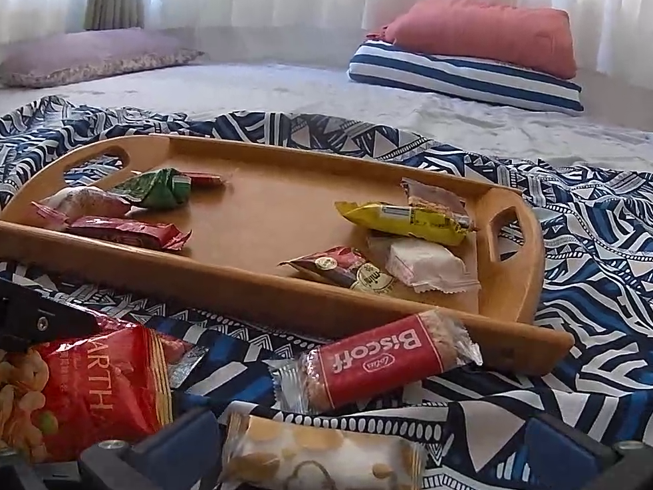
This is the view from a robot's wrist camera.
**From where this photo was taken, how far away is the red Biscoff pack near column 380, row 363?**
0.194 meters

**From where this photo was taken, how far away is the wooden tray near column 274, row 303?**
0.230 meters

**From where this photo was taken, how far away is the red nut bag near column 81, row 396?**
0.137 meters

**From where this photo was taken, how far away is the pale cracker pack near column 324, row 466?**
0.148 meters

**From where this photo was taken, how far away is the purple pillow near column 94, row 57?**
1.172 meters

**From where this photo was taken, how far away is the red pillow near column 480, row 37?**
1.173 meters

